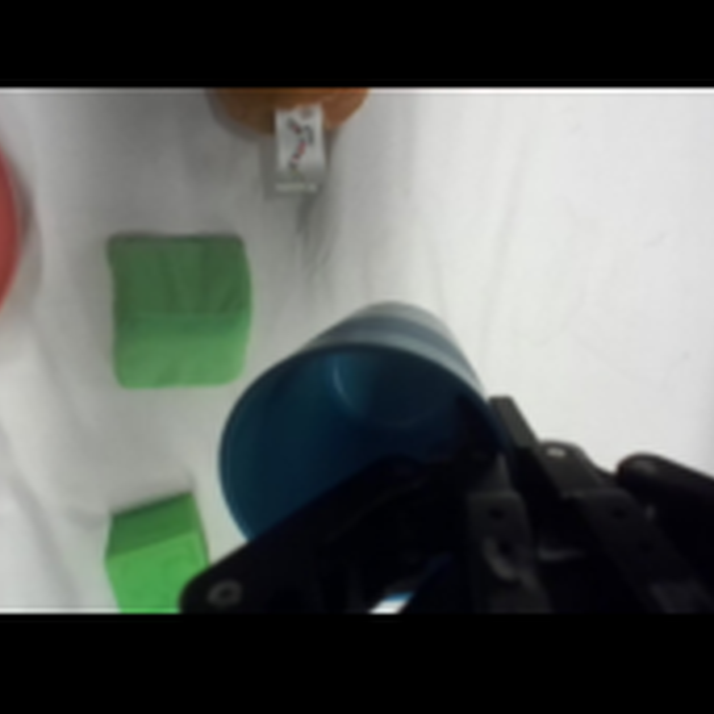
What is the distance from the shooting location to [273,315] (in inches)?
14.61

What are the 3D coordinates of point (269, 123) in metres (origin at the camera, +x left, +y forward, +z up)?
(0.048, 0.284, 0.129)

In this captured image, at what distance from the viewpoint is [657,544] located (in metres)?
0.078

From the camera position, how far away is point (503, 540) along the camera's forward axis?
0.081m

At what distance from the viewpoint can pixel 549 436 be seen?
48.1 centimetres

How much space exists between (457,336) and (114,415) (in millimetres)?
262

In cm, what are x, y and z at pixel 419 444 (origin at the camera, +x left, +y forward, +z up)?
(-2.5, 19.6, -3.4)

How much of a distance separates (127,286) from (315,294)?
0.125 m

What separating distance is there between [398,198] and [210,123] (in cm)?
13.6

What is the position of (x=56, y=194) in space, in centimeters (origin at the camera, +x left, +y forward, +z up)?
(17.6, 31.5, 9.6)

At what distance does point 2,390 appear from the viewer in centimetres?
33.2

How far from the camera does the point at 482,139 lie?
390 mm

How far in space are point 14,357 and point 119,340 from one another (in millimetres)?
75

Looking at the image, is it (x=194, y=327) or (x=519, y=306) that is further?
(x=519, y=306)

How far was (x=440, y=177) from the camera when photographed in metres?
0.386

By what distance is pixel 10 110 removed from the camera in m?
0.298

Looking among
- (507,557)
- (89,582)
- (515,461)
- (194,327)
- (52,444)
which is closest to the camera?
(507,557)

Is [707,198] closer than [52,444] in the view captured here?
No

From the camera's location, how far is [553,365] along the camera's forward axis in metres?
0.462

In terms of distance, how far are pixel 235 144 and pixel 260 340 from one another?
0.433 ft

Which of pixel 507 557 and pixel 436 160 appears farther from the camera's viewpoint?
pixel 436 160

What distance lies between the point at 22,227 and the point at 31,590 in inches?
9.56

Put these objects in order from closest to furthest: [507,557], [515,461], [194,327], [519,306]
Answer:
[507,557]
[515,461]
[194,327]
[519,306]
